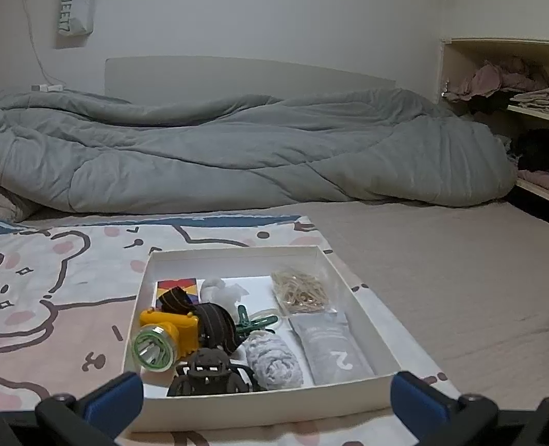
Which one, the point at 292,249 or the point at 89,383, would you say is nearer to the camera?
the point at 89,383

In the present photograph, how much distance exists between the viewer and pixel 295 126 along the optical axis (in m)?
1.209

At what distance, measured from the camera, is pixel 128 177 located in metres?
0.889

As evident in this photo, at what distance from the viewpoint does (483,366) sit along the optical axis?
0.428 metres

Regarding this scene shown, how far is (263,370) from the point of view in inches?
13.82

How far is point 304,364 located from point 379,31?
4.850 feet

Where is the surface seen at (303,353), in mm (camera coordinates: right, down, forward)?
(35, 151, 428)

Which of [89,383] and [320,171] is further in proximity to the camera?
[320,171]

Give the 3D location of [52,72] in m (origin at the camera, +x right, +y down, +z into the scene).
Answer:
(-0.832, -0.605, 1.210)

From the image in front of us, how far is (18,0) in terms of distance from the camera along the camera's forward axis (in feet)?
3.447

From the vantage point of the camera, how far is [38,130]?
2.963 ft

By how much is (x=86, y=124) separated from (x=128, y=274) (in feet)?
2.122

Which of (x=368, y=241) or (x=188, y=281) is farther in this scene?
(x=368, y=241)

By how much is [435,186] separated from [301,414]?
93.2cm

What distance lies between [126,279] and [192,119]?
76.4cm

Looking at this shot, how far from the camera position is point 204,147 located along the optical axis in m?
0.984

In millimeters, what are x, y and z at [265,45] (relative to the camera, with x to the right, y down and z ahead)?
(-32, -693, 1376)

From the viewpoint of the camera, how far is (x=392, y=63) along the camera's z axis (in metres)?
1.502

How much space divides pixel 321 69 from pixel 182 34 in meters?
0.554

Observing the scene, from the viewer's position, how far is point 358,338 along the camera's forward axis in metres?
0.447

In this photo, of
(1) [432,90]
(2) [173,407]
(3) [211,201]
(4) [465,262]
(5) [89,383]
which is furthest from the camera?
(1) [432,90]

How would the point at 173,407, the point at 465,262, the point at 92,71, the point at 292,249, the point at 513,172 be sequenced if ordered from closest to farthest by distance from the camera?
the point at 173,407, the point at 292,249, the point at 465,262, the point at 513,172, the point at 92,71

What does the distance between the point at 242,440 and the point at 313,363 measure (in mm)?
118
